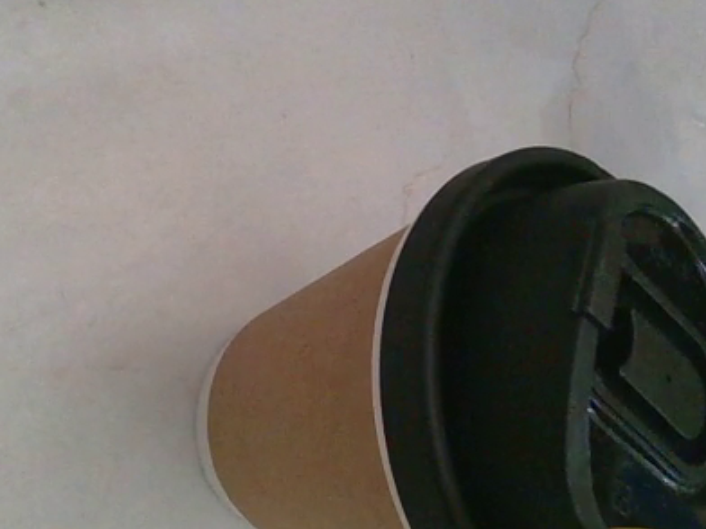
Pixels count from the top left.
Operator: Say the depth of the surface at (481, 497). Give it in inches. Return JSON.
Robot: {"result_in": 4.0}
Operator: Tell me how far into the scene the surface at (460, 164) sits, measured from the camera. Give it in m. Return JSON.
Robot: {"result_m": 0.270}
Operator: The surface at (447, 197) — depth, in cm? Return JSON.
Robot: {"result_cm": 11.8}
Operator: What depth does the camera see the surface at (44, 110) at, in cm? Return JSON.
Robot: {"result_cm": 17.5}
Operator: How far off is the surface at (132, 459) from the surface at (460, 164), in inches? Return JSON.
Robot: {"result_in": 6.4}
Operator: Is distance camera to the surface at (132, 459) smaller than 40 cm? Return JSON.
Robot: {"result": true}
